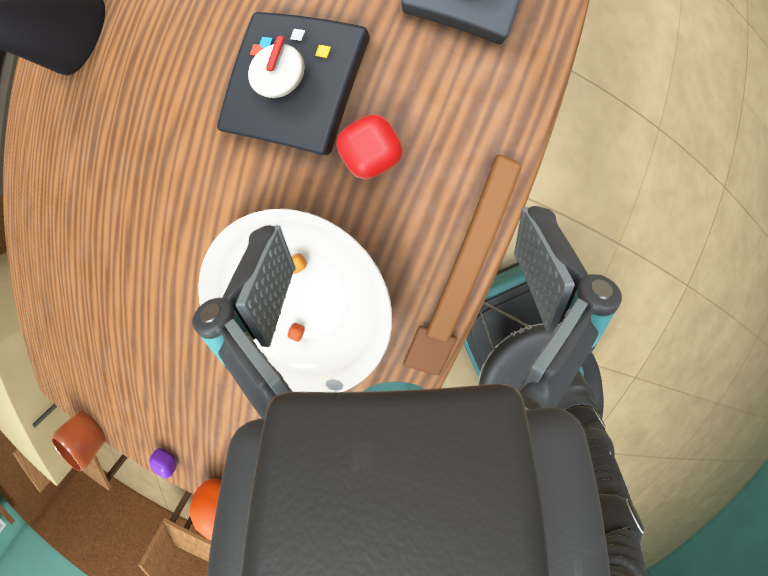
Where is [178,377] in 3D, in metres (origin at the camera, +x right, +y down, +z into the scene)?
(-0.338, 0.147, 0.465)

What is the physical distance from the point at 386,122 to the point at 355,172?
0.05 m

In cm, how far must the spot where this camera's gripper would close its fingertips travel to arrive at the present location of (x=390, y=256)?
23.0

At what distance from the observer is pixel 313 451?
0.03 m

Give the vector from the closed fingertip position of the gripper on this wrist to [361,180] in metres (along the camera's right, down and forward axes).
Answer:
(-0.031, -0.091, 0.202)

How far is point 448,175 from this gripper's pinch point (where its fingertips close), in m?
0.22

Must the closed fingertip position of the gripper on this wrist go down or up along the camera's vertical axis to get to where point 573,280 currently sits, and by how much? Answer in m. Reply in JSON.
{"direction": "down", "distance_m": 0.019}

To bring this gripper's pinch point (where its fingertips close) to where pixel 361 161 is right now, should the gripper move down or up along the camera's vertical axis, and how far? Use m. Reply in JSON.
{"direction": "up", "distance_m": 0.090}

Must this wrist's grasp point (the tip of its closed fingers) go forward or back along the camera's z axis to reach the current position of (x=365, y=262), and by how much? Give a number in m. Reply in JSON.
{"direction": "forward", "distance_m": 0.199}

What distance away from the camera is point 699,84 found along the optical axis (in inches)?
29.39

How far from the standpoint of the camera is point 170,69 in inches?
11.61

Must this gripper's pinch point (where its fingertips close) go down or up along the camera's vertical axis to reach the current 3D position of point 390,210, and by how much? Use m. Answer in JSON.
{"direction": "up", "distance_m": 0.061}

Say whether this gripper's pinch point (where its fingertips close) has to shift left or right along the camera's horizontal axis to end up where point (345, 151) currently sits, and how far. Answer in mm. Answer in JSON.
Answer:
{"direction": "left", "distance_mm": 41}

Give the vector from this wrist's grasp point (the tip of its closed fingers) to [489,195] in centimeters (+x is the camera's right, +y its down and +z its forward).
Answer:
(9.9, -7.2, 18.3)

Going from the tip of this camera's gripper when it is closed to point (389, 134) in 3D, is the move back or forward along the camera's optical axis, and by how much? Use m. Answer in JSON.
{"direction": "forward", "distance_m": 0.138}

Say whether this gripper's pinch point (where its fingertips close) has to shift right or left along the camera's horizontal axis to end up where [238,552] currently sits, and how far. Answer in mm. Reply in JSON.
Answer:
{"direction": "left", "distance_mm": 31}

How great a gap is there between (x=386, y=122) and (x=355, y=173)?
0.06m

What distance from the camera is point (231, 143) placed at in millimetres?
329

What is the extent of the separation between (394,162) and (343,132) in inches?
2.12

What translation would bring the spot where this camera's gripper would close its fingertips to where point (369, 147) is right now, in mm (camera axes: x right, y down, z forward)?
(-20, -101, 138)
